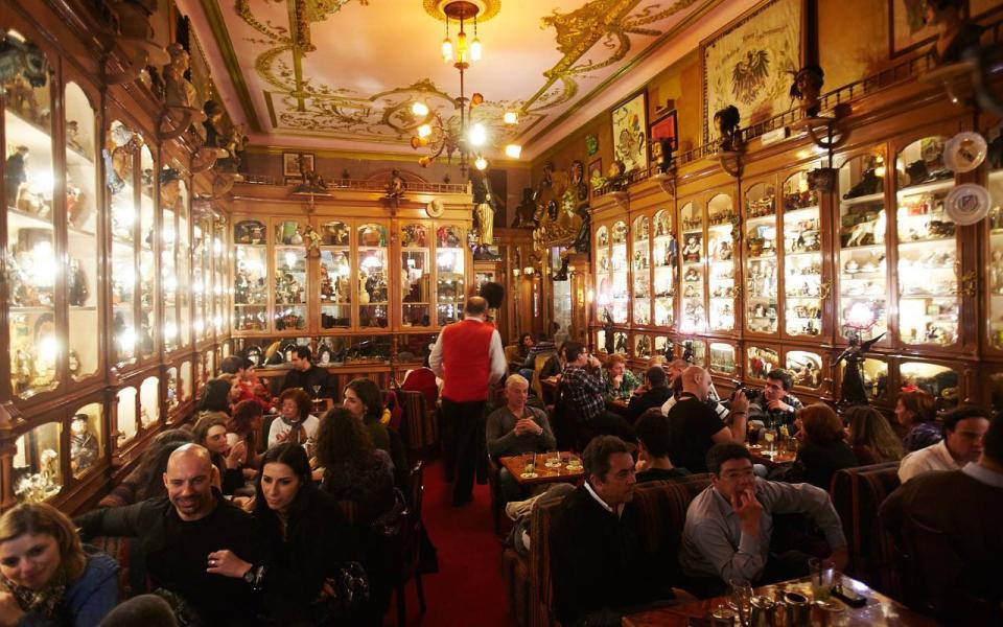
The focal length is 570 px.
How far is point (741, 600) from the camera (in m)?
2.100
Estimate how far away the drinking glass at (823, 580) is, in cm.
222.3
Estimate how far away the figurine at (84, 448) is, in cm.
316.6
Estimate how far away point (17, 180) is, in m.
2.514
